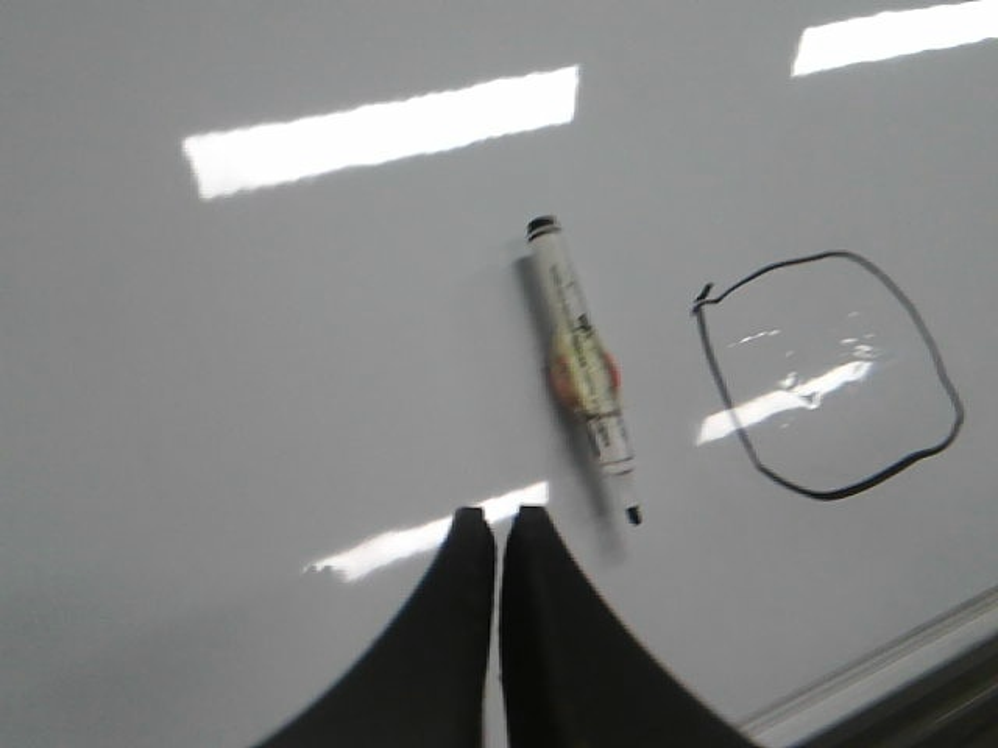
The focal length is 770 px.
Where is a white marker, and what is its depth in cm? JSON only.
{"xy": [583, 370], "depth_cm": 31.5}
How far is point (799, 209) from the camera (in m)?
0.41
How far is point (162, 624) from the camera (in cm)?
26.7
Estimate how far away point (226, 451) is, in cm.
28.8
